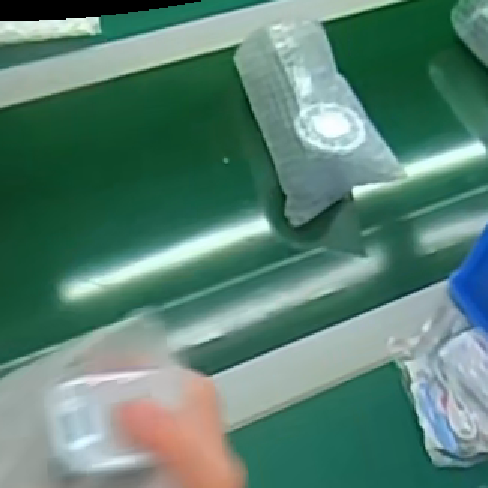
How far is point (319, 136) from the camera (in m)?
0.682
